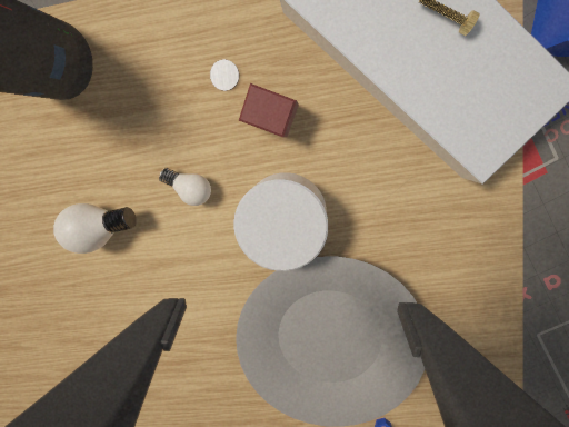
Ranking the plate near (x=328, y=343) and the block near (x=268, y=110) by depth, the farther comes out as the plate.
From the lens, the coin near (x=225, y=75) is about 244 mm away.
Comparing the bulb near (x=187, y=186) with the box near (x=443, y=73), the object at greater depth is the bulb.
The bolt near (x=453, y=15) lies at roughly 188 mm from the camera.
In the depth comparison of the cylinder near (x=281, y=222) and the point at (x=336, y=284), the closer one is the cylinder near (x=281, y=222).
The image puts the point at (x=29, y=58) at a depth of 199 mm.
